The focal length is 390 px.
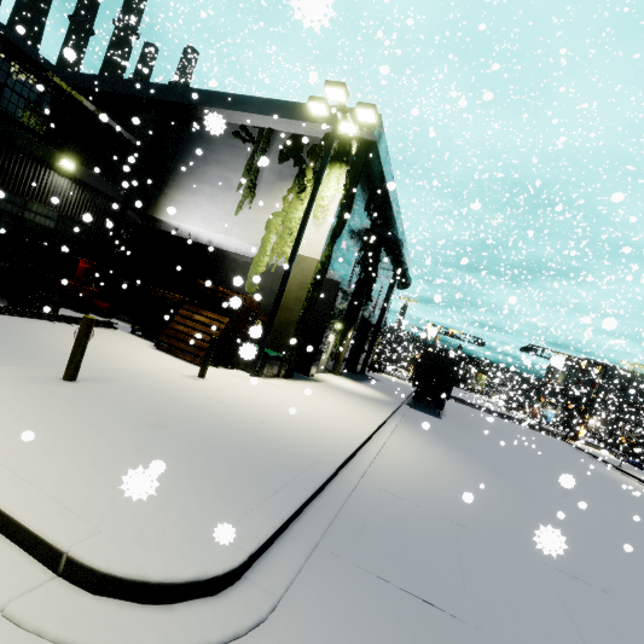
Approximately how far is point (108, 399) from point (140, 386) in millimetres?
1397

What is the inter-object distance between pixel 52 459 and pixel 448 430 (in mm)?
18000

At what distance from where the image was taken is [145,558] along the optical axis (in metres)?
2.94

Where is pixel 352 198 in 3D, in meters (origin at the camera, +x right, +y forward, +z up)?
(1.22, 16.29, 5.08)

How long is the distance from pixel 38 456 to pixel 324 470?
4.06 m

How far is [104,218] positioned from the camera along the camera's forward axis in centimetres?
1674

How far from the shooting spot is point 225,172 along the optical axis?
1751cm

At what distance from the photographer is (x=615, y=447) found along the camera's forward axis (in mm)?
71006

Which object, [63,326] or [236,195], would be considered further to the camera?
[236,195]

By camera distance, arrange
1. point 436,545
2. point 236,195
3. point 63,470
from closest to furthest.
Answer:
point 63,470 < point 436,545 < point 236,195

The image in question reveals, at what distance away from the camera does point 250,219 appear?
16860 mm

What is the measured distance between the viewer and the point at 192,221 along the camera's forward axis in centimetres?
1766

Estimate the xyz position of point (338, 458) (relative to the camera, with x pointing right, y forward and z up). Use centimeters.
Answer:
(31, 731, -262)

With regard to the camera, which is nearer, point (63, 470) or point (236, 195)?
point (63, 470)

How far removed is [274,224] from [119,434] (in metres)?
12.7

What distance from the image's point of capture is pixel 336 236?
15959 mm

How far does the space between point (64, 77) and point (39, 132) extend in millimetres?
8950

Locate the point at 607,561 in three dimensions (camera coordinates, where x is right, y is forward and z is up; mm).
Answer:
(5686, 7727, -4789)

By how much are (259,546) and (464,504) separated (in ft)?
19.8

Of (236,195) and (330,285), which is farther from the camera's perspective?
(330,285)

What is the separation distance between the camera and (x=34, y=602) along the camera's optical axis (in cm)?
249

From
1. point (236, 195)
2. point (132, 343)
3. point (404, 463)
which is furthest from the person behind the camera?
point (236, 195)

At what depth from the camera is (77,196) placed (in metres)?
15.4
